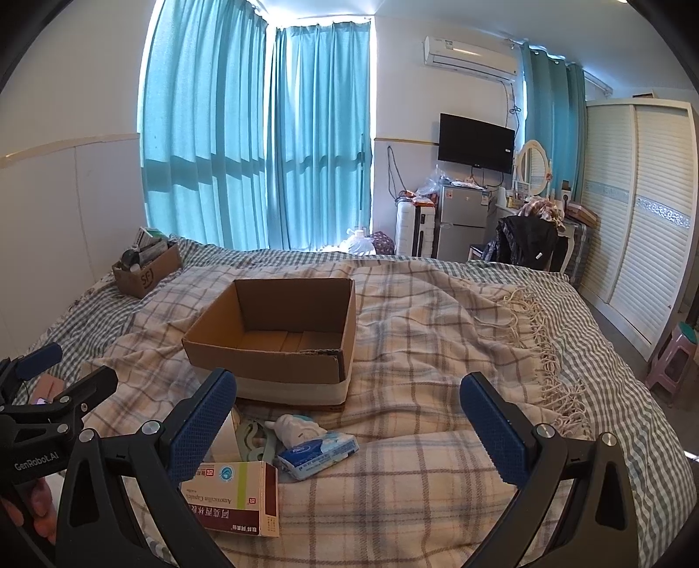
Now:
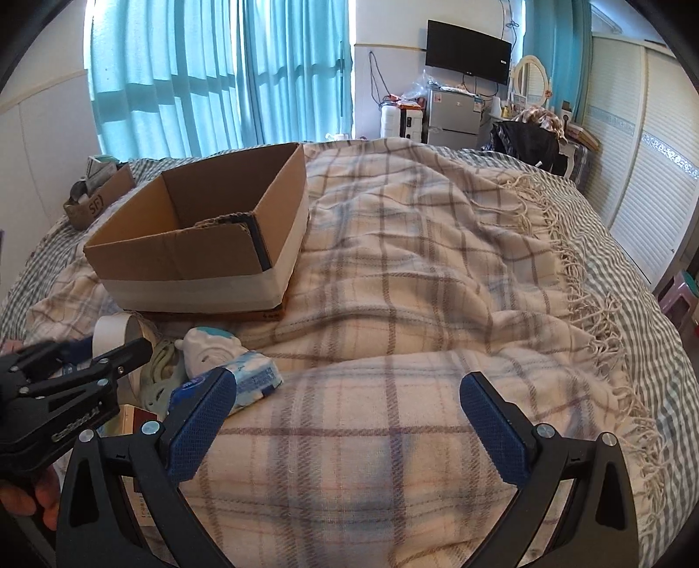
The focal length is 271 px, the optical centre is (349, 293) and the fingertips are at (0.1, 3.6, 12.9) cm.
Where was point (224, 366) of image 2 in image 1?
[320, 439]
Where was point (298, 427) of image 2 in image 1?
[371, 471]
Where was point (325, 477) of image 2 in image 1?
[387, 496]
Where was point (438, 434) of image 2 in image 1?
[447, 473]
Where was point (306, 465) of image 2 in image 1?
[376, 490]
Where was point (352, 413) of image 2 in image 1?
[400, 464]
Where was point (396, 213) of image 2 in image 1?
[419, 334]
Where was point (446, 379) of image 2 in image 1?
[451, 446]
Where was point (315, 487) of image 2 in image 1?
[382, 501]
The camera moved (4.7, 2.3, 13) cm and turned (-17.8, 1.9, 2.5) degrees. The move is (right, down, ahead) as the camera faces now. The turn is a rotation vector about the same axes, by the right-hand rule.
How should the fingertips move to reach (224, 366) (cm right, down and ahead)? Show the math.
Match in image 1: (320, 439)
Lens distortion: too large to triangulate
Estimated depth ≈ 15.4 cm
Right of the camera ≈ -7.9 cm
Down from the camera ≈ 4.6 cm
From the fingertips = (right, down, depth) - fingertips = (-7.9, 4.6, 15.4) - (0.1, 3.6, 12.9) = (-8.0, 1.0, 2.5) cm
Between the fingers? no
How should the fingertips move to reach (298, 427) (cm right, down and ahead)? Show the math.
Match in image 1: (371, 471)
Lens distortion: too large to triangulate
Estimated depth ≈ 13.3 cm
Right of the camera ≈ -2.8 cm
Down from the camera ≈ 7.3 cm
From the fingertips = (right, down, depth) - fingertips = (-2.8, 7.3, 13.3) - (0.1, 3.6, 12.9) = (-2.9, 3.7, 0.4) cm
Between the fingers? no
